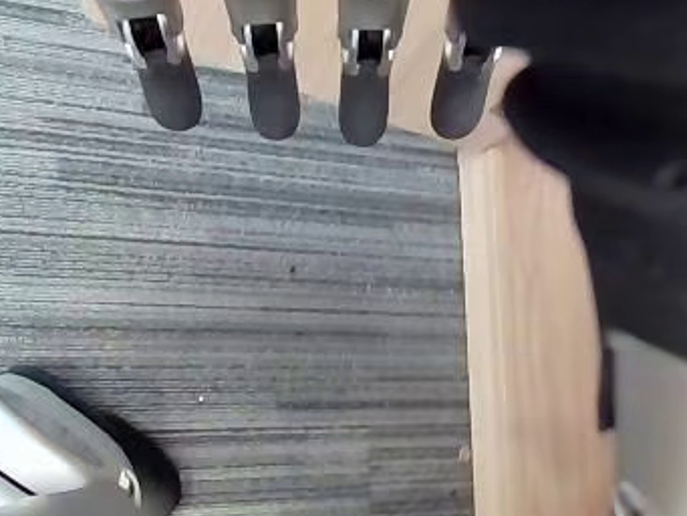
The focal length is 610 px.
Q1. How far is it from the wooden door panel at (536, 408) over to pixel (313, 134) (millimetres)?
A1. 379 mm.

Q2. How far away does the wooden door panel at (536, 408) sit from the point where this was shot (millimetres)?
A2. 641 mm.

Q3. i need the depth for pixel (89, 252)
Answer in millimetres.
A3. 586 mm.

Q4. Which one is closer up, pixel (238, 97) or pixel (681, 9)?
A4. Pixel (681, 9).

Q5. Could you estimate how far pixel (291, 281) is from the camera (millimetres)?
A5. 644 mm.

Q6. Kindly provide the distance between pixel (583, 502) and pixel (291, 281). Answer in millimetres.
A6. 377 mm.

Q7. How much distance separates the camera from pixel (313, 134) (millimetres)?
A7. 684 mm.

